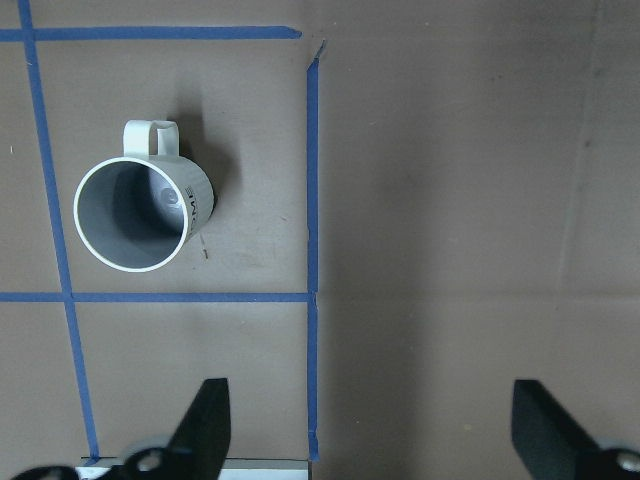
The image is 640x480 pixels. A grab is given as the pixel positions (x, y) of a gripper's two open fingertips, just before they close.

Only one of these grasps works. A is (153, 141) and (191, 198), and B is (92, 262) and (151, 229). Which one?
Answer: B

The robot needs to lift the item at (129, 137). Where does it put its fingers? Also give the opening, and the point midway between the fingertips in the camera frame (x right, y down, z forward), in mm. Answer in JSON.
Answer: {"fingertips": [[153, 194], [193, 145]], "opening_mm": 52, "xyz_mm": [-120, -54, 367]}

